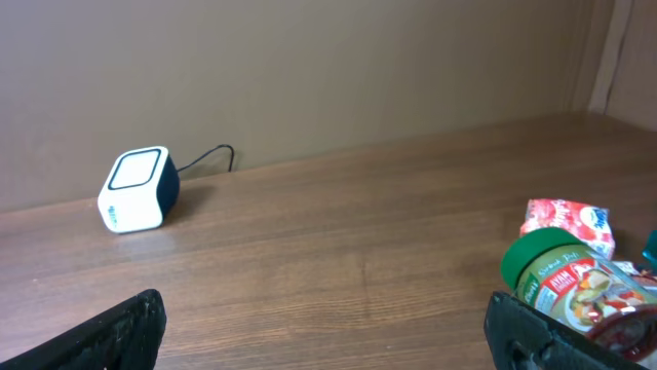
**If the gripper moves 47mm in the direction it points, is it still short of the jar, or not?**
Yep

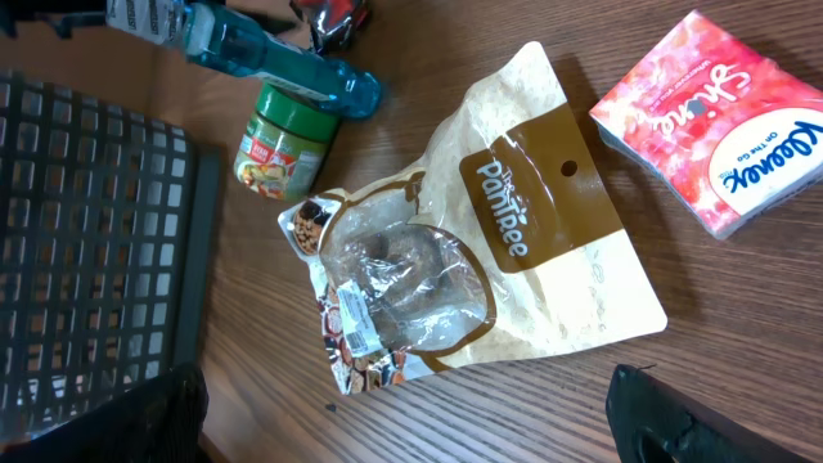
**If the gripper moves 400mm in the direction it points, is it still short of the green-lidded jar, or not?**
Nope

